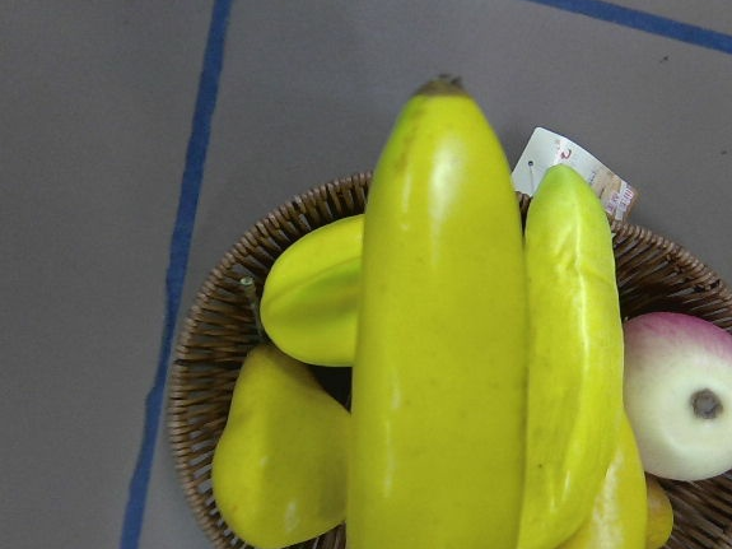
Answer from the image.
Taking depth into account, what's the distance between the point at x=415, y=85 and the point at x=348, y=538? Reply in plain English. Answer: The actual distance between the point at x=415, y=85 and the point at x=348, y=538 is close to 25.4 centimeters.
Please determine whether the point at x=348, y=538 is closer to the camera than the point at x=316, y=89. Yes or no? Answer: Yes.
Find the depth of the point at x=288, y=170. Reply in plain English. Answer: The point at x=288, y=170 lies at roughly 31.7 centimeters from the camera.
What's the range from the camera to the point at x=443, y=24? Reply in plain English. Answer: The point at x=443, y=24 has a depth from the camera of 32.1 centimeters.
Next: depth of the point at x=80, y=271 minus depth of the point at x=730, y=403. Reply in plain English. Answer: The depth offset of the point at x=80, y=271 relative to the point at x=730, y=403 is 4.6 centimeters.
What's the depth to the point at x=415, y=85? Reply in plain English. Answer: From the viewpoint of this photo, the point at x=415, y=85 is 32.2 centimeters away.
